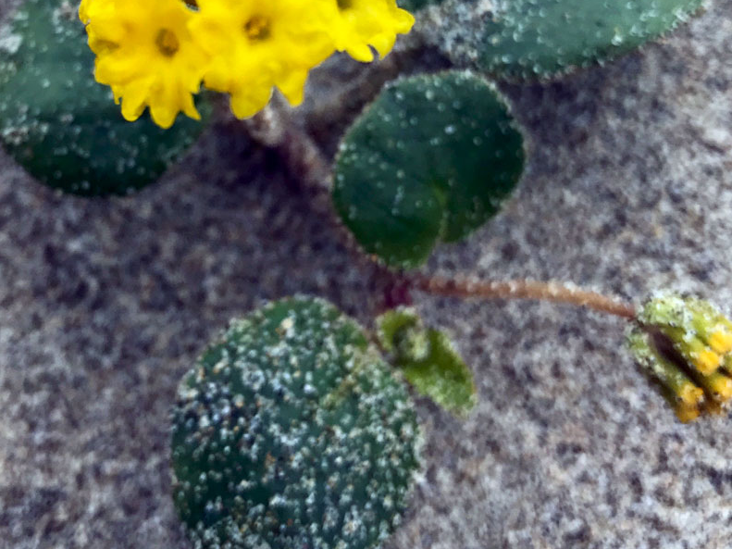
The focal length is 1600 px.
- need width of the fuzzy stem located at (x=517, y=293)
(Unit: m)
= 0.002
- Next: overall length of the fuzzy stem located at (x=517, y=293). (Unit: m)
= 0.022
